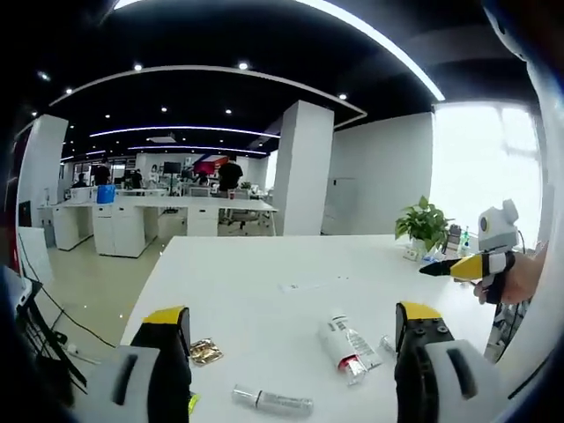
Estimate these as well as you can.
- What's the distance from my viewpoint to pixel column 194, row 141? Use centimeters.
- 495.4 cm
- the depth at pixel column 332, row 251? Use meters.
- 0.977 m
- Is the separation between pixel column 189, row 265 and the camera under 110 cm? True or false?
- True
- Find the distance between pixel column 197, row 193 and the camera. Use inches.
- 121.4 in
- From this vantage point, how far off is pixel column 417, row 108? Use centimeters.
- 195.0 cm
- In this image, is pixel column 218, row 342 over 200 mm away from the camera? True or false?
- True
